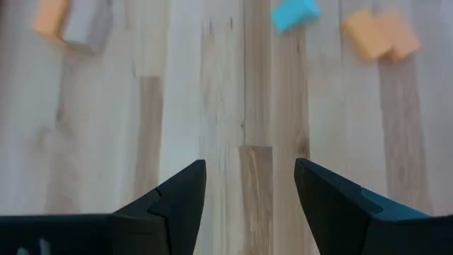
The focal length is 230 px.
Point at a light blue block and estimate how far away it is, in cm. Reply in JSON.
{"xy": [296, 13], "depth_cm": 27.2}
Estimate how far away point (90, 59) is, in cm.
29.0
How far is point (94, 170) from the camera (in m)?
0.269
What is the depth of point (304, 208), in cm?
9.6
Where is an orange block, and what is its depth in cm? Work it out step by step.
Position in the image: (371, 44)
Edges: (352, 15), (380, 55)
Span in pixels = sqrt((380 - 352)**2 + (55 - 15)**2) = 49 px
Actual span ~ 5.9 cm
Depth = focal length * actual span / span in pixels = 230 * 5.9 / 49 = 27.7 cm
